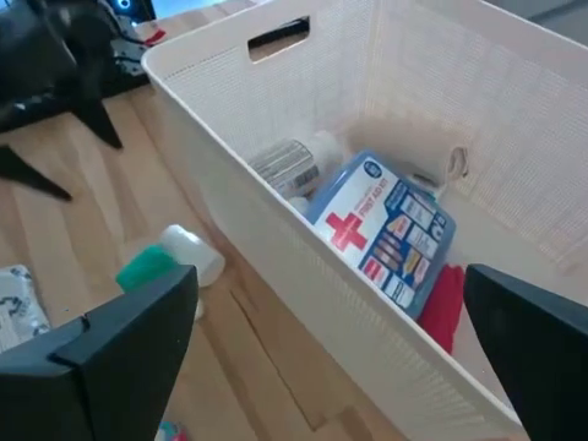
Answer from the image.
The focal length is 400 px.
Q1. Under 0.2 m from my fingertips to the basket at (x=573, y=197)? Format: JSON
A1. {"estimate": false}

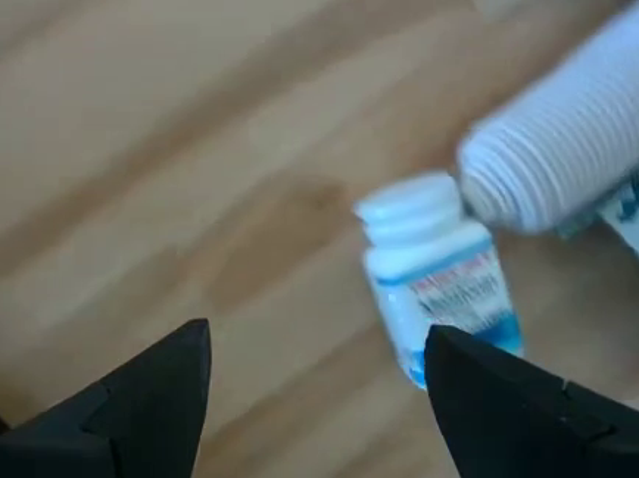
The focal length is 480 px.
Q2. Under 0.2 m from my fingertips to the small bottle? Format: JSON
A2. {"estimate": true}

